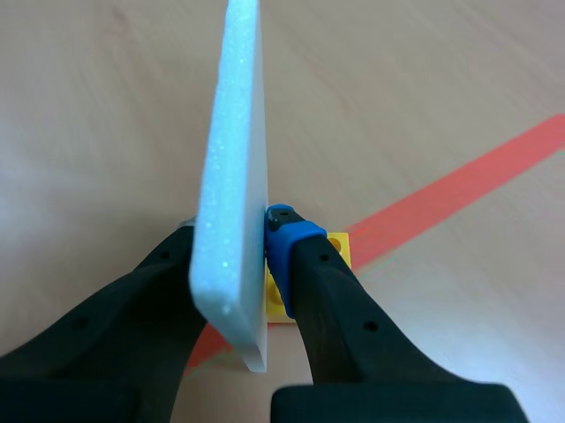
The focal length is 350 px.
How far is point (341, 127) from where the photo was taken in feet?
0.68

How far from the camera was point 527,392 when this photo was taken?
0.15m

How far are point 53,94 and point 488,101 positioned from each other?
274 mm

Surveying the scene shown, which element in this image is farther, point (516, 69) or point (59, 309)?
point (516, 69)

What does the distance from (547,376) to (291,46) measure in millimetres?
236

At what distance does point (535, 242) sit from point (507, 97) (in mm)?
110

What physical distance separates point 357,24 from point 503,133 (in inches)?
5.15

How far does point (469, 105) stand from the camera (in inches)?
8.93

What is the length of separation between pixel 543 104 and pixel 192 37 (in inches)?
9.66

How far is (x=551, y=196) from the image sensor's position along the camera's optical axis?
19.8 centimetres

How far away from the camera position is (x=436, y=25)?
10.47 inches

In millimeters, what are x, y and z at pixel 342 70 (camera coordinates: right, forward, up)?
(36, 231, 93)

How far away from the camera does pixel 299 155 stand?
195 mm

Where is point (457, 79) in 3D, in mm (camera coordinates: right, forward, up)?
(118, 238, 91)

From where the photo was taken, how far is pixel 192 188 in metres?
0.18

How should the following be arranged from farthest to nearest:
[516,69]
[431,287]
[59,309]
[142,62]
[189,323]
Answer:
[516,69], [142,62], [431,287], [59,309], [189,323]

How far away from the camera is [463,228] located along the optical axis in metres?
0.18

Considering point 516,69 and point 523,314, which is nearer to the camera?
point 523,314

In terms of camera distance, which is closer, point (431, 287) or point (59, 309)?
point (59, 309)

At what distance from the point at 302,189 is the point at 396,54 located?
0.449 feet

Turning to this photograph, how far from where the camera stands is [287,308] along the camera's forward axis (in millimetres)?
108

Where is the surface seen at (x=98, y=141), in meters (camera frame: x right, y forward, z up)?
(-0.104, 0.187, 0.037)

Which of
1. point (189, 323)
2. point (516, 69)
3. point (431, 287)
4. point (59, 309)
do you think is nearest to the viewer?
point (189, 323)
